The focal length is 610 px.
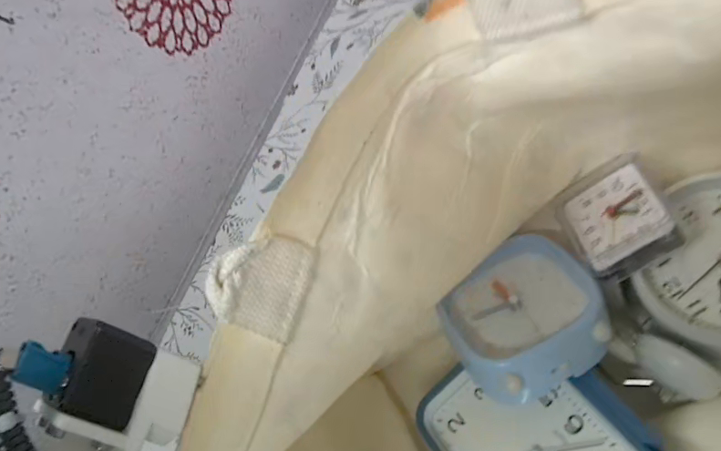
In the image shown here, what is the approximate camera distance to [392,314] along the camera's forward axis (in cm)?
30.6

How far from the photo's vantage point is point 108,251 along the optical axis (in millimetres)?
640

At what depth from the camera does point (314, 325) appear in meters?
0.26

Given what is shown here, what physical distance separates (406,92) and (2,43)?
43.8 cm

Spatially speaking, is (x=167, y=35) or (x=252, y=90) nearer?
(x=167, y=35)

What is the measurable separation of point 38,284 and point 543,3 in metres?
0.54

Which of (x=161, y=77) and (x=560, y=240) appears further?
(x=161, y=77)

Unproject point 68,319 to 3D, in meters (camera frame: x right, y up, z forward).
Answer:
(-0.304, -0.090, 0.616)

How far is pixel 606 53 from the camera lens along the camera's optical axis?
0.843ft

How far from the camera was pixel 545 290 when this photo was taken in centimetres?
39.2

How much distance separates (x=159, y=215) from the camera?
68.4cm

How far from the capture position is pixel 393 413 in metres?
0.44

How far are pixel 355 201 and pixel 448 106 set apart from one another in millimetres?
62

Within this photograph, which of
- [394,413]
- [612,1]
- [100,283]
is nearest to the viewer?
[612,1]

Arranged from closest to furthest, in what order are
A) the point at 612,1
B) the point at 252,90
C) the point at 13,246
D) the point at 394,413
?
the point at 612,1 → the point at 394,413 → the point at 13,246 → the point at 252,90

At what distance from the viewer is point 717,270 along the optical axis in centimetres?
38.4

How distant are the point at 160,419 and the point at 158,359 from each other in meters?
0.02

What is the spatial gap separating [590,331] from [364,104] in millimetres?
196

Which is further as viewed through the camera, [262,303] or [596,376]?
[596,376]

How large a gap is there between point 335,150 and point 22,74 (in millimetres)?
425

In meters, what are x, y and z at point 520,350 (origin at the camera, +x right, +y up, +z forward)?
(0.093, -0.069, 0.377)

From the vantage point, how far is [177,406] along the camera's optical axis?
0.23 m

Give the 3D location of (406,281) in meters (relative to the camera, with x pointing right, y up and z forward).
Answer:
(0.021, -0.025, 0.306)
